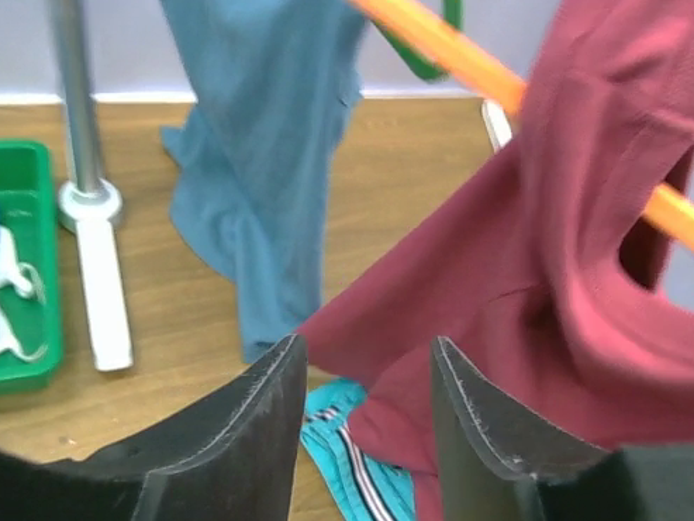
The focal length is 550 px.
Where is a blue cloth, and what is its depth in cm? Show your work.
Location: (369, 490)
Edges: (344, 517), (412, 481)
Apparent span = √((412 − 344)² + (517 − 481)²) = 77 px
Actual span ≈ 6.9 cm
Depth = focal length × actual span / apparent span = 550 × 6.9 / 77 = 49.3 cm
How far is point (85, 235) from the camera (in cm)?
53.5
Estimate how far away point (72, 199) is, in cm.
53.7
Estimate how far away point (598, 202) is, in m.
0.199
